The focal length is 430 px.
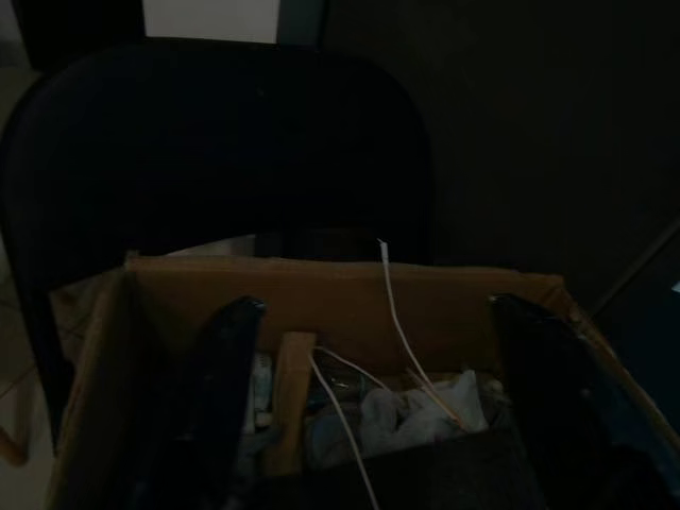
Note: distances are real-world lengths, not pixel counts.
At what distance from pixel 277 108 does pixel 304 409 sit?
27.7 centimetres

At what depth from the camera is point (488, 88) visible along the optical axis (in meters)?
0.47

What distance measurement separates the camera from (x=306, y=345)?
0.39 m

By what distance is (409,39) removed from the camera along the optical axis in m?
0.47

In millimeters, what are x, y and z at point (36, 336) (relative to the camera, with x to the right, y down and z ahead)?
(-243, 68, 339)

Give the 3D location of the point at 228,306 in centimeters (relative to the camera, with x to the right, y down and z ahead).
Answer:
(-2.6, 1.3, 9.8)

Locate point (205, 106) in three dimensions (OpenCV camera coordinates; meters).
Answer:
(-0.121, -0.125, 0.376)

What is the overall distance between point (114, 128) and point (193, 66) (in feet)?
0.27

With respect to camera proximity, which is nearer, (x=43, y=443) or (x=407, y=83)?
(x=407, y=83)

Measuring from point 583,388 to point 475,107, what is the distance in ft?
1.52

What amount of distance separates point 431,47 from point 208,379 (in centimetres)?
47.2

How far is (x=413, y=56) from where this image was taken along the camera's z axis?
47.5 centimetres

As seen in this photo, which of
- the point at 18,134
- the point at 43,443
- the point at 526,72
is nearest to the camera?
the point at 18,134

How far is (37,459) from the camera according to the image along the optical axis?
702 mm

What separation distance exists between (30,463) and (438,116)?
0.82m

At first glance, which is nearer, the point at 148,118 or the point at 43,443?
the point at 148,118

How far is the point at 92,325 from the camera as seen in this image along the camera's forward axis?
0.29 meters

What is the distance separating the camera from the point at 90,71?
0.32m

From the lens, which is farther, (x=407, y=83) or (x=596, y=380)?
(x=407, y=83)

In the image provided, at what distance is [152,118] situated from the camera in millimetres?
355

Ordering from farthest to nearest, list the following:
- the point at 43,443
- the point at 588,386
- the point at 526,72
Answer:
the point at 43,443 > the point at 526,72 > the point at 588,386

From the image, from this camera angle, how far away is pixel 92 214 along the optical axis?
0.35 metres
